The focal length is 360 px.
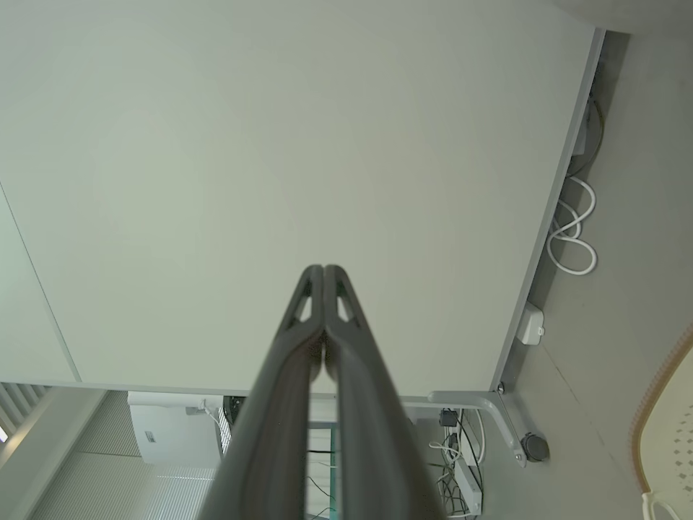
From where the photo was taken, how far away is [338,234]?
75.2 cm

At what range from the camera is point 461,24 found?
57.4 cm

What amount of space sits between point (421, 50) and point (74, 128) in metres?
0.653

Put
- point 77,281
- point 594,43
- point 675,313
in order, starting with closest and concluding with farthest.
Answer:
1. point 675,313
2. point 594,43
3. point 77,281

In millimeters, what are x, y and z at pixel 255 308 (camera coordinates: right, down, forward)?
(-221, 117, 842)

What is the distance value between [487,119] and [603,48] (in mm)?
277

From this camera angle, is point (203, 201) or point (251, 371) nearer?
point (203, 201)

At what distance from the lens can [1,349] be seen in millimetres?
894

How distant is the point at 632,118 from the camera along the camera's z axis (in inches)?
24.05

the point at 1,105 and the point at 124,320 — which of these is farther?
the point at 124,320

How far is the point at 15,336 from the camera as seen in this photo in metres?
0.873

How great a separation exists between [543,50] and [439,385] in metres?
0.801

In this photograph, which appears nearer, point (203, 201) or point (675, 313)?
point (675, 313)

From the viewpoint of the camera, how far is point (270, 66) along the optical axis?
596 mm

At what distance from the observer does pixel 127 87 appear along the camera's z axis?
601mm

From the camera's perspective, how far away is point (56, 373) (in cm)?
93.8

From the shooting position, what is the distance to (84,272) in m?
0.780

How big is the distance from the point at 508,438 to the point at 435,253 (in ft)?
1.690

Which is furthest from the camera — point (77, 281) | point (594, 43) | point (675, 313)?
point (77, 281)

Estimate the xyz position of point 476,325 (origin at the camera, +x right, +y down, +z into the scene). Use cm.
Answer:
(31.9, 16.0, 88.1)

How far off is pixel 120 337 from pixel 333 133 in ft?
2.449

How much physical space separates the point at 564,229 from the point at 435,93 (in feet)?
1.375

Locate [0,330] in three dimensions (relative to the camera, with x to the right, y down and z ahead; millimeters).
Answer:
(-922, 189, 860)
